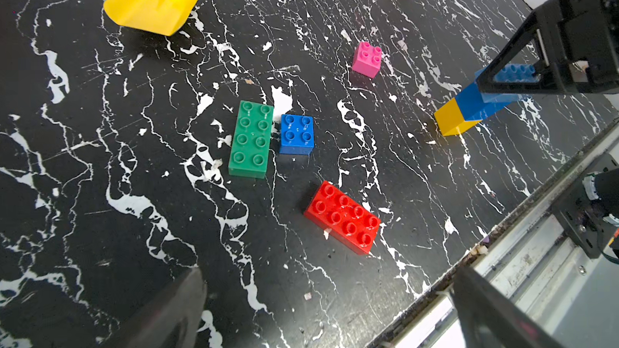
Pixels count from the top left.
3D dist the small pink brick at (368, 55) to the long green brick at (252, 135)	17.2 cm.
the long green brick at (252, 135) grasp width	3.0 cm.
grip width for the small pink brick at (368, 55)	3.4 cm.
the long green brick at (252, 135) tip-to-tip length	6.5 cm.
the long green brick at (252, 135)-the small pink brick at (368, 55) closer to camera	The long green brick.
